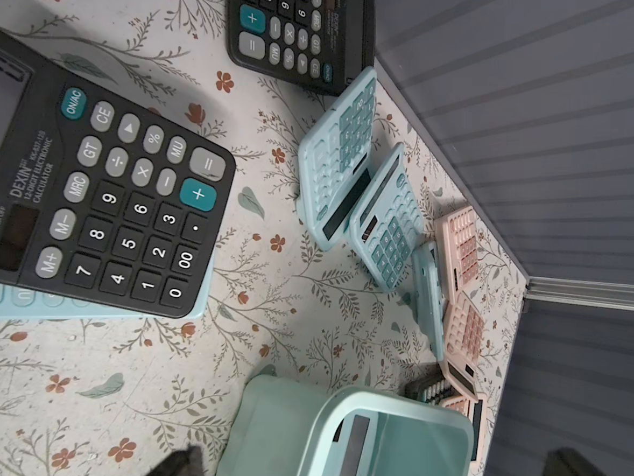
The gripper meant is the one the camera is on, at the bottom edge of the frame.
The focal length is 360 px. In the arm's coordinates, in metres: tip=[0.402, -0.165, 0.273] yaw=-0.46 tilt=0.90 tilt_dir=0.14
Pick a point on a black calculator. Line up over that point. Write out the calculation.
Black calculator: at (53, 174)
Where the gripper would land: (120, 332)
Offset right in the picture ≈ -0.043 m
Offset up in the picture ≈ 0.096 m
Picture right, in the arm's axes = (cos(yaw), sin(yaw)) = (cos(-0.46), sin(-0.46)) = (0.896, -0.444)
Picture up, in the arm's axes = (-sin(yaw), cos(yaw)) = (0.444, 0.896)
Move = offset right × picture right + offset up × picture up = -0.043 × (0.896, -0.444) + 0.096 × (0.444, 0.896) = (0.004, 0.105) m
New position = tip + move = (0.402, -0.165) + (0.004, 0.105) = (0.406, -0.060) m
Length of the move = √(0.004² + 0.105²) = 0.105 m
Lined up before the move (within 0.02 m)? 0.105 ≥ 0.02, so no
